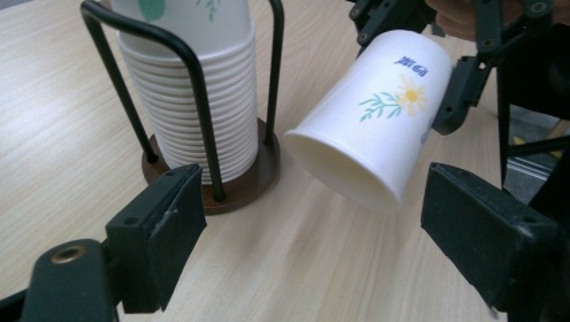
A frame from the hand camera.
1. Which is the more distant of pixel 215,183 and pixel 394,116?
pixel 215,183
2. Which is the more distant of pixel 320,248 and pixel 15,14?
pixel 15,14
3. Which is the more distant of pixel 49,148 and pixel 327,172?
pixel 49,148
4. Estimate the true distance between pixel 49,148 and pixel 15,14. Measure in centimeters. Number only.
26.4
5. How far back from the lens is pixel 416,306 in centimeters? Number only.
18.1
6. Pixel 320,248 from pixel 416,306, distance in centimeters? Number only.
6.8
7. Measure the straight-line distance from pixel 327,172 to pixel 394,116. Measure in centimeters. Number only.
4.3
